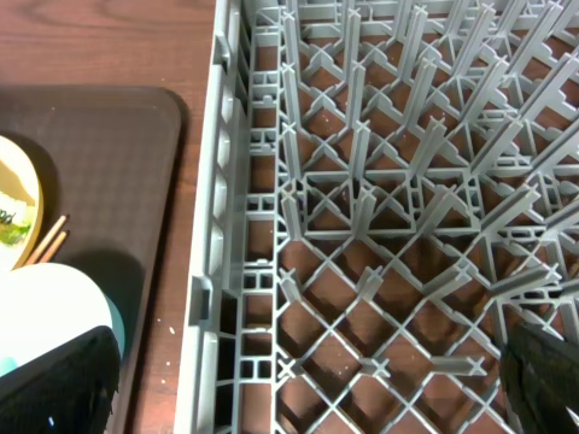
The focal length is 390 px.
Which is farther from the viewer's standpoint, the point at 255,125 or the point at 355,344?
the point at 255,125

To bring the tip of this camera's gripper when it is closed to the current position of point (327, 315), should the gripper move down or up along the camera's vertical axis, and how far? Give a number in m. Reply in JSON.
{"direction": "down", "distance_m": 0.045}

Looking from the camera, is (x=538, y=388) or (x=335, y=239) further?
(x=335, y=239)

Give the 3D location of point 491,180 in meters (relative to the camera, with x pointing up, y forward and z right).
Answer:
(0.032, 0.335, 0.177)

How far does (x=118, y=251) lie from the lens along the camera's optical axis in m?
0.35

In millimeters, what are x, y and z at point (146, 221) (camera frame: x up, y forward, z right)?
(-4, 358, -128)

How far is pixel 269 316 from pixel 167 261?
104mm

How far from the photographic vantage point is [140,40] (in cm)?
43.6

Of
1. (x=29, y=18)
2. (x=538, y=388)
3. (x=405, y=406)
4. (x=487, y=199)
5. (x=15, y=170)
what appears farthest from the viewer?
(x=29, y=18)

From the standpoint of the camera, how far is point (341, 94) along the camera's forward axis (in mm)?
385

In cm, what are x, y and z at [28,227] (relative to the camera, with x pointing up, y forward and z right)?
(-0.9, 35.5, -23.2)

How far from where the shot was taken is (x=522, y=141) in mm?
347

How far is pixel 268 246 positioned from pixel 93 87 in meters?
0.25

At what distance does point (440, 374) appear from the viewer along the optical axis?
0.29 meters

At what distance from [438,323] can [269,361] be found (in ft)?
0.45

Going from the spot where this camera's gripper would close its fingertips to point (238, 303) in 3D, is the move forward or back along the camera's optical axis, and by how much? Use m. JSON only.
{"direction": "forward", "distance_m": 0.217}

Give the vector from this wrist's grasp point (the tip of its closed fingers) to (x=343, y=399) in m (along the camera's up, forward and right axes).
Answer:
(-0.103, 0.198, 0.037)

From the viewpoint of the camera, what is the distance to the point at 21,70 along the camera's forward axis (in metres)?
0.43

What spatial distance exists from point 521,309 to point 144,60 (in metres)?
0.43

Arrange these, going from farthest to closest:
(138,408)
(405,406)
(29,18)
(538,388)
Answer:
(29,18) → (138,408) → (405,406) → (538,388)

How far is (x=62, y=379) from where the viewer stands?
2.96 inches

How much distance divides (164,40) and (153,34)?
0.02 m

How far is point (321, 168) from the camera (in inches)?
14.01

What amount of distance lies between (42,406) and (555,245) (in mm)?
355

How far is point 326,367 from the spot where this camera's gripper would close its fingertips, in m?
0.22

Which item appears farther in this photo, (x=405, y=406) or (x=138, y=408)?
(x=138, y=408)

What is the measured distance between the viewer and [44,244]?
35.0cm
